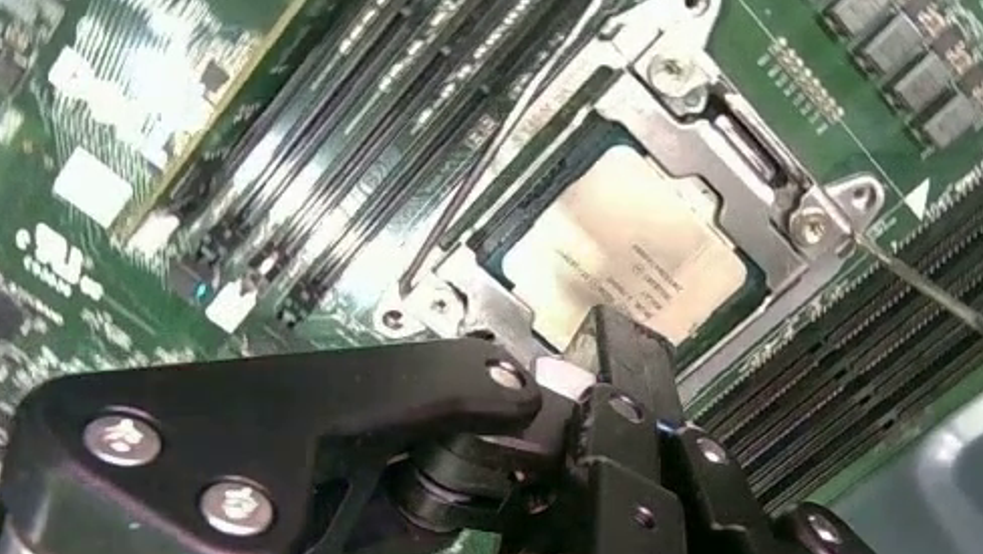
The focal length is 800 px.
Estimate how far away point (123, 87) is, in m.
0.164
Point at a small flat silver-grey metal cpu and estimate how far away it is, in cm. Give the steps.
Pixel: (625, 242)
Opposite edges: (548, 339), (701, 193)
Apparent size = √((701 − 548)² + (339 − 193)²) = 211 px
True size ≈ 4.7 cm
Depth = focal length × true size ÷ apparent size = 800 × 4.7 ÷ 211 = 17.8 cm
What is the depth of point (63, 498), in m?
0.066
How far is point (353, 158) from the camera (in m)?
0.169
